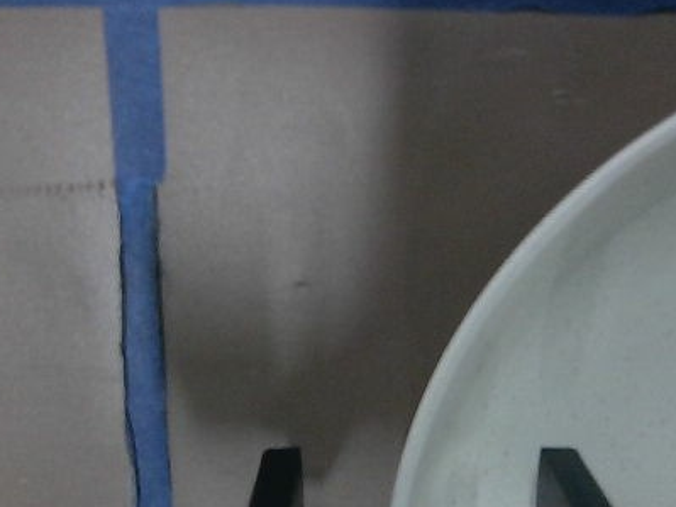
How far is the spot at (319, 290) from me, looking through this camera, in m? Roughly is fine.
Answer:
0.16 m.
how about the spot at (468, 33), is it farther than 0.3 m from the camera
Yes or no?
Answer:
No.
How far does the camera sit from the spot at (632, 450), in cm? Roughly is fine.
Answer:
16 cm.
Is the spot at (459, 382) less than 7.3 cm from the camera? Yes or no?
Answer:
No.
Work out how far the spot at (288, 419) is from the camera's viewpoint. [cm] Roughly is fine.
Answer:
17 cm.
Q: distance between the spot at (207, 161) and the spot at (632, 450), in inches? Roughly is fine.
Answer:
4 in.
